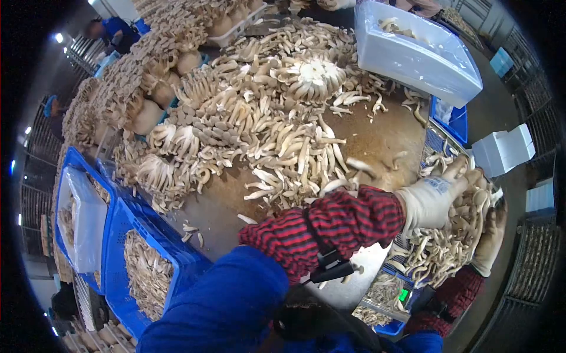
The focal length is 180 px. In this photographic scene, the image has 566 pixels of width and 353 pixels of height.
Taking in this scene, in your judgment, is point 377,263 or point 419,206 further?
point 377,263

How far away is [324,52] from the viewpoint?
52.6 cm

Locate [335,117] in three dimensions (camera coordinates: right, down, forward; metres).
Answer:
(0.140, -0.211, 0.528)

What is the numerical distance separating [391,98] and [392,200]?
52.5 cm

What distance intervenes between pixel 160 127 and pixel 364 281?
76.7cm

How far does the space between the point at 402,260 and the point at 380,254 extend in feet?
0.632

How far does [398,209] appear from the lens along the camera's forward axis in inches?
7.77

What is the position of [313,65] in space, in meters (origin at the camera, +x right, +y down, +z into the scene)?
(0.065, -0.336, 0.425)

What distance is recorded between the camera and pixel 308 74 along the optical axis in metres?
0.421

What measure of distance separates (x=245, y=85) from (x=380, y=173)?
1.499 ft

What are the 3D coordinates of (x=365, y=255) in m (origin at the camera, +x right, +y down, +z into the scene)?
(0.204, 0.191, 0.436)

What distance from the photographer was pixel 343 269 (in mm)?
254

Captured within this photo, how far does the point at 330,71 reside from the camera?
17.00 inches

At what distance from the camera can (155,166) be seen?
478mm

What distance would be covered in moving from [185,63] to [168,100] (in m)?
0.160

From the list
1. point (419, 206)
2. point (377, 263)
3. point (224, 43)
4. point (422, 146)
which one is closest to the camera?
point (419, 206)

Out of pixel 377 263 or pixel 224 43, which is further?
pixel 224 43

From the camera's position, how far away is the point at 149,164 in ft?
1.545

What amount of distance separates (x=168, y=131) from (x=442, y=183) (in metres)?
0.670

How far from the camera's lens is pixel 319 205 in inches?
10.32

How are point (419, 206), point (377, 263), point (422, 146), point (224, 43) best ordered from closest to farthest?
point (419, 206)
point (377, 263)
point (422, 146)
point (224, 43)

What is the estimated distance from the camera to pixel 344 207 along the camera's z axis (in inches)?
8.92

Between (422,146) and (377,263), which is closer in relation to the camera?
(377,263)
